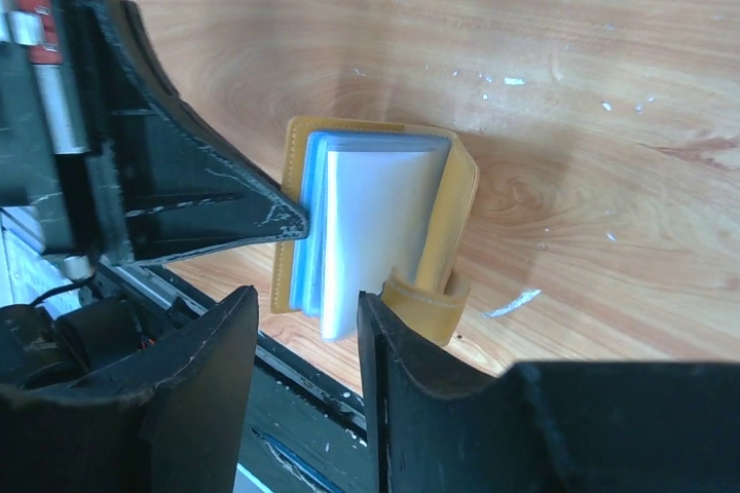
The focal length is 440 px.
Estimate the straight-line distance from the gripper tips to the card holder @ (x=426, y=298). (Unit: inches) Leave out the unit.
2.7
